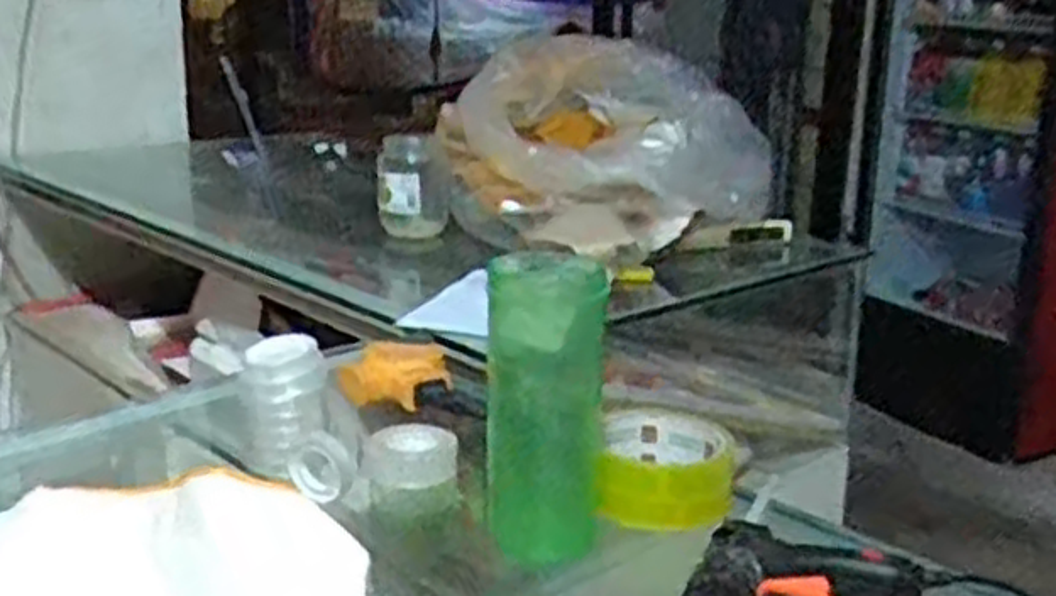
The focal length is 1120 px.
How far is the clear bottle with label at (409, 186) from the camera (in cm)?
128.0
